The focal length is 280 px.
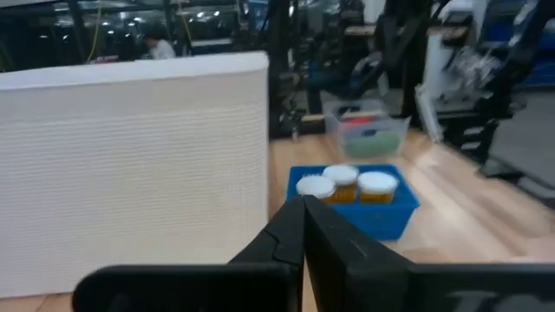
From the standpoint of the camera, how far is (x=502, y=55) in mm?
711

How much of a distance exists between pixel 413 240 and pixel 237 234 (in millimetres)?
215

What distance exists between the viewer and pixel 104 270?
3.5 cm

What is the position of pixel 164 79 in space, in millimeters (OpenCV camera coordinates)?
(-85, -59, 206)

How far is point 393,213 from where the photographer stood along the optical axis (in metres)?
0.315

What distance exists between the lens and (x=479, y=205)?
1.299 feet

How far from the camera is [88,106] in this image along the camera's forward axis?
209 millimetres

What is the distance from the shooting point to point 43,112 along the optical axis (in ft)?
0.681

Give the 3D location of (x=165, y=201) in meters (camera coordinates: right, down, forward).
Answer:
(-0.101, 0.038, 0.248)

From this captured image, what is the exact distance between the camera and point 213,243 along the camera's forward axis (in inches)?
10.63

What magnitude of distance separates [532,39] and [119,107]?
909mm

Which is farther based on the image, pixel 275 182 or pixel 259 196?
pixel 275 182

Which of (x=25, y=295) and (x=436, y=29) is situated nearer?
(x=25, y=295)

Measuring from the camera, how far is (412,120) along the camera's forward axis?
2.411 feet

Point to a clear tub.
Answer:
[364, 130]

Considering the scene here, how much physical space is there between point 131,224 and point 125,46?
4183 mm

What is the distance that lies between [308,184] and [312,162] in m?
0.215

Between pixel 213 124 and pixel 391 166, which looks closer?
pixel 213 124
